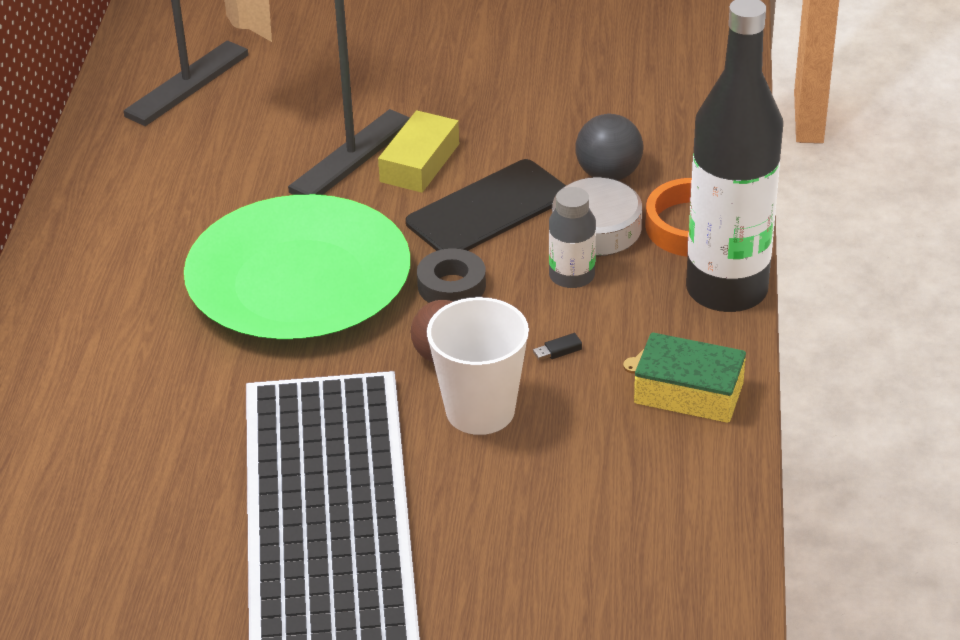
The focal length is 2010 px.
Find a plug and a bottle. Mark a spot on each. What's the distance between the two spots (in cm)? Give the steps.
Plug: pixel (558, 347), depth ≈ 178.8 cm
Bottle: pixel (572, 239), depth ≈ 182.7 cm
Difference in the image plane ≈ 9.9 cm
Depth difference = 182.7 - 178.8 = 3.9 cm
Distance = sqrt(difference in the image plane^2 + depth difference^2) = sqrt(9.9^2 + 3.9^2) = 10.6 cm
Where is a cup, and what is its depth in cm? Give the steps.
Location: (478, 384)
Edge pixels: (477, 298), (477, 434)
Apparent size = 434 - 298 = 136 px
Actual size ≈ 11.6 cm
Distance from the camera = focal length * actual size / apparent size = 2010 * 11.6 / 136 = 171.4 cm
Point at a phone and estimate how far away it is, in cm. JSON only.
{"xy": [486, 207], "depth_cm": 194.6}
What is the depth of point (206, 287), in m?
1.85
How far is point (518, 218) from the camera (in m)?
1.93
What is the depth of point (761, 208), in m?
1.76
